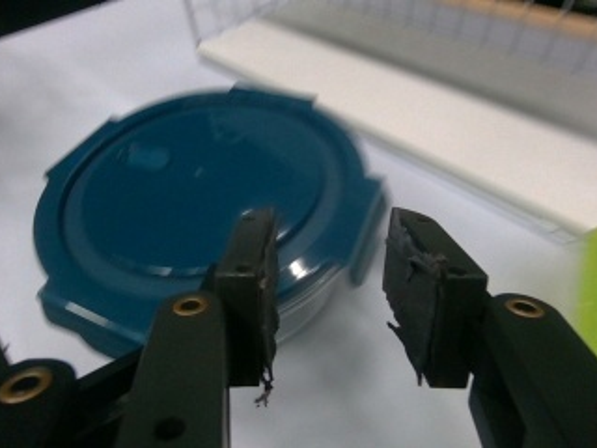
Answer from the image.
Q: Who is nearer to the camera, pixel (x=596, y=251) or pixel (x=280, y=79)?
A: pixel (x=596, y=251)
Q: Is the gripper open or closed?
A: The gripper is open, with a gap between its two fingers.
Q: does the camera sit more than 810 millimeters from pixel (x=275, y=70)
(yes/no)
A: No
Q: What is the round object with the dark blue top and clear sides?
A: It is a food storage container with a lid on it.
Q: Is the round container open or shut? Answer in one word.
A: Shut
Q: Please give distance of pixel (x=568, y=234) from the dark blue clip lid at (x=178, y=200). Report lengths in mm. Digits only.
A: 207
